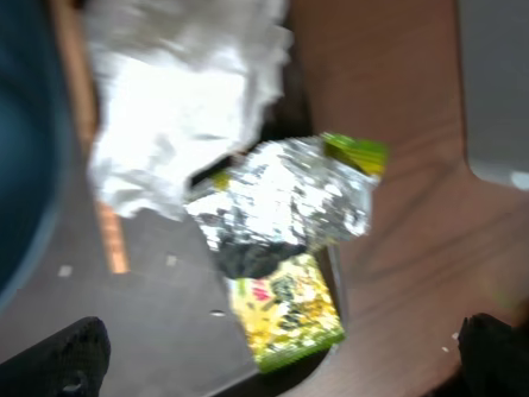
[request] in gripper frame, up/down to the white tissue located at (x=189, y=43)? Give it in cm. Round it. Just the number. Count down as positive.
[reply] -6
[request] What's the distance from the claw tips to the yellow-green foil-edged wrapper located at (x=281, y=303)? Give it in cm. Round it. Just the number.
[reply] 13
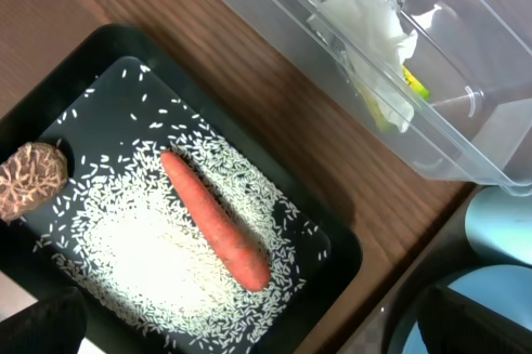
[request] What's the distance from the claw tips to the black tray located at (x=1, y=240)? Give it in cm. Round it. Just the number.
[reply] 25
